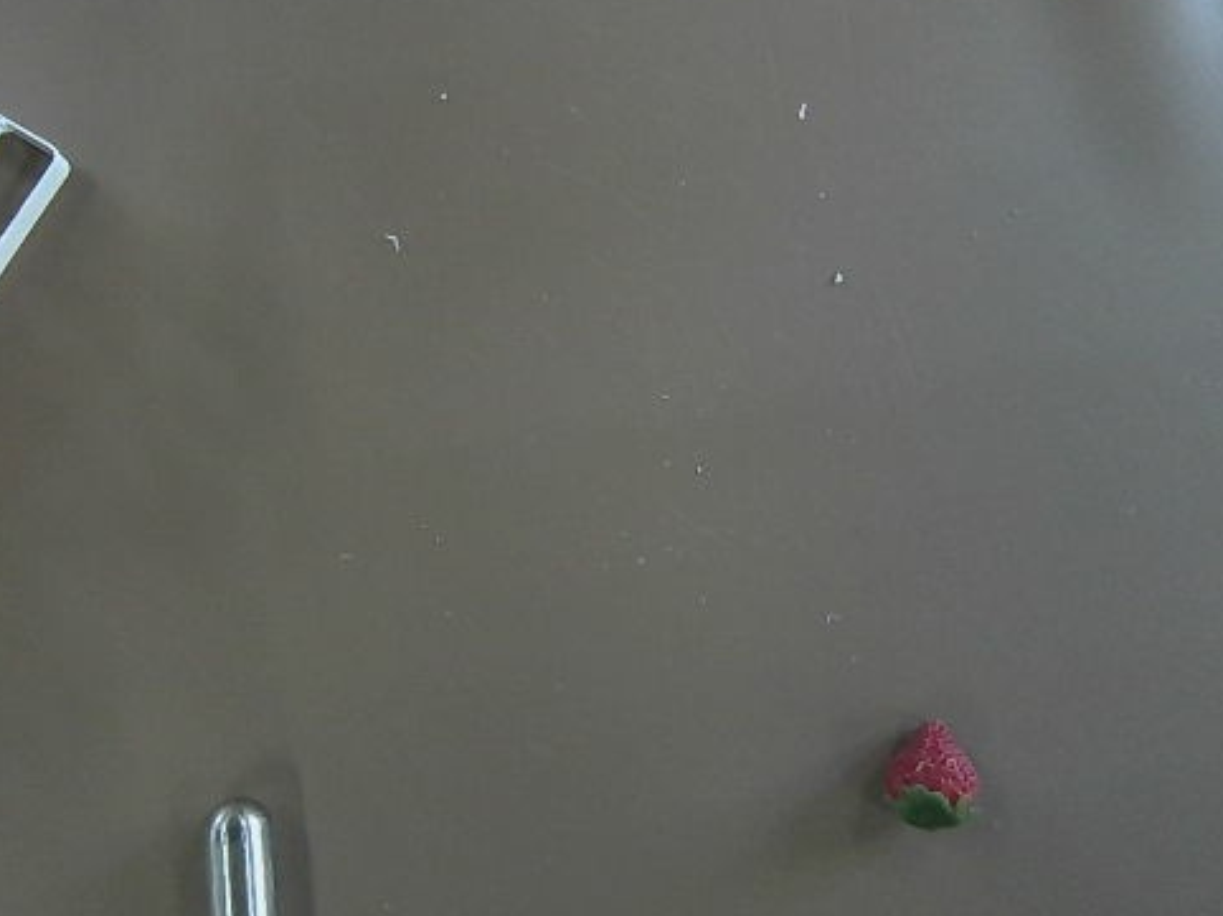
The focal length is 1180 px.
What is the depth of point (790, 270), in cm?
47.1
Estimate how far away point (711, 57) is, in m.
0.48
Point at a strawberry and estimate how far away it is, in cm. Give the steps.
Position in the image: (929, 780)
Edges: (893, 805), (967, 756)
Size in pixels = √((967 - 893)² + (805 - 756)²) = 89 px
Actual size ≈ 3.2 cm
Distance from the camera = focal length · actual size / size in pixels = 1180 · 3.2 / 89 = 42.4 cm
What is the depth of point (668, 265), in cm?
46.8
